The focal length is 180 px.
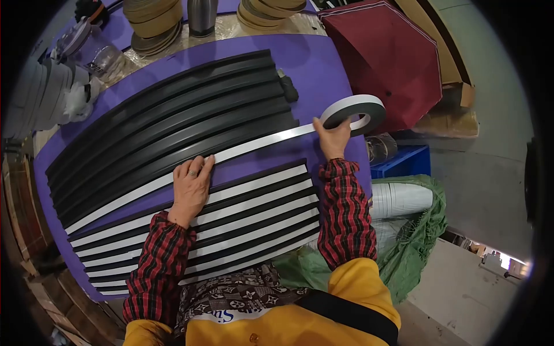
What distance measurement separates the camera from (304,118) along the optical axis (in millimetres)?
406

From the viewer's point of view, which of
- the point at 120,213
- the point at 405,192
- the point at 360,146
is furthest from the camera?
the point at 405,192

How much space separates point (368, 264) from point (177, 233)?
34.5 centimetres

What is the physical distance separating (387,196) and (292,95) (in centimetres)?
62.0

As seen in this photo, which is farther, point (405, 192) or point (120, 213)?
point (405, 192)

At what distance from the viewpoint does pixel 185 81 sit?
32.4cm

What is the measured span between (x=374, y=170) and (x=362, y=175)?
597mm

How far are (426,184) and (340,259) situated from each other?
66.3cm

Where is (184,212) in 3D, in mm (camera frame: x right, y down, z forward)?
(-162, 58, 316)

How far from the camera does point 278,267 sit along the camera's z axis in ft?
3.193

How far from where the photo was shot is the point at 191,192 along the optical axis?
324 millimetres

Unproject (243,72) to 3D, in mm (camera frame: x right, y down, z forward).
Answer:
(-57, -255, 350)

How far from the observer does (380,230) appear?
0.867 meters

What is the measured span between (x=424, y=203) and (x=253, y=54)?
0.879 metres

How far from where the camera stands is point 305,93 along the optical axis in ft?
1.314

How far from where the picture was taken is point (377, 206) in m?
0.689

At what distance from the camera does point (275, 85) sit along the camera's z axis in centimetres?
37.7

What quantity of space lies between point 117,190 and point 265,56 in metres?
0.479

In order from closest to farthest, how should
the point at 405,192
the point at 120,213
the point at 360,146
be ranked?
1. the point at 120,213
2. the point at 360,146
3. the point at 405,192

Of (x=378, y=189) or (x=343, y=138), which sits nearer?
(x=343, y=138)

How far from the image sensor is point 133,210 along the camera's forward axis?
333 millimetres

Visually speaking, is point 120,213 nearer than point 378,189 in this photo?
Yes

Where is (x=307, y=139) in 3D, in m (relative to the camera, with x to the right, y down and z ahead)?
(0.100, -0.110, 0.432)
